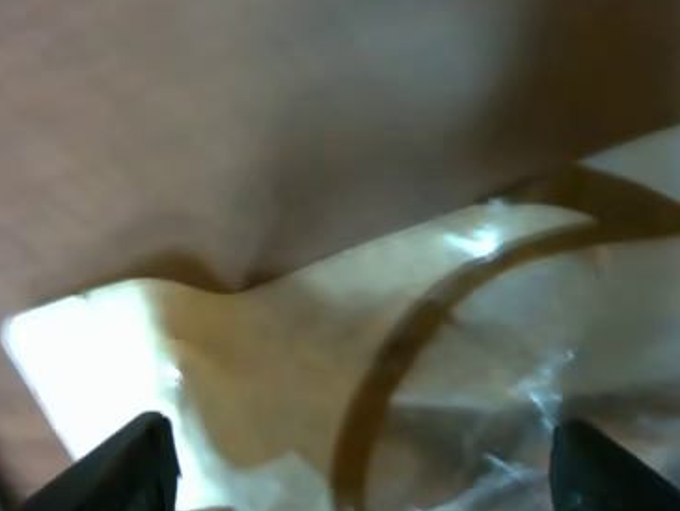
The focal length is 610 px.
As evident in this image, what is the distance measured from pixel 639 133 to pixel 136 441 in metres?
0.084

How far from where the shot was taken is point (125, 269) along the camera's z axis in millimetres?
125

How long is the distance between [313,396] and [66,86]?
0.075 metres

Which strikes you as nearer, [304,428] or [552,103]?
[552,103]

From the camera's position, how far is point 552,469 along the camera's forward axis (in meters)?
0.097

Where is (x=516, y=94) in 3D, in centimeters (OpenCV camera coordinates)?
(2.7, -2.5, 8.9)

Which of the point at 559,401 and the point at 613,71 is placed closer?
the point at 613,71

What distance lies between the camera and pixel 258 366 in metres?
0.125

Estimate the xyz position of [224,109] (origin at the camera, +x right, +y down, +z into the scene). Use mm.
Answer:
(-20, -25, 104)

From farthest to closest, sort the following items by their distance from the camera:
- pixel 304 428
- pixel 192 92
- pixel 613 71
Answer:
1. pixel 304 428
2. pixel 192 92
3. pixel 613 71

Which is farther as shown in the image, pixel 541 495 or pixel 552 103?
pixel 541 495

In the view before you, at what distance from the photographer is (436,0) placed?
0.087 meters

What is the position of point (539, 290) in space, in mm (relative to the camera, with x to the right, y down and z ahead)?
(34, 6, 101)

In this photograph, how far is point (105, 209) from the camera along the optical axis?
12.0 cm

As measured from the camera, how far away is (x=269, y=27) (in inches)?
3.77

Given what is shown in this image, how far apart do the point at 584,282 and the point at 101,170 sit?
90mm

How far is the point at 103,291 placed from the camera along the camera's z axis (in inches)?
5.04

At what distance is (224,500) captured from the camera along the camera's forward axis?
142 millimetres

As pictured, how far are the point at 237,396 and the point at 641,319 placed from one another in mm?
80

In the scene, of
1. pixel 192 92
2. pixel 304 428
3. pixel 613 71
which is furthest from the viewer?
pixel 304 428

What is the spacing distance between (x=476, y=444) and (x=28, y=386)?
104 mm

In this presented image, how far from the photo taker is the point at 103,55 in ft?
0.348
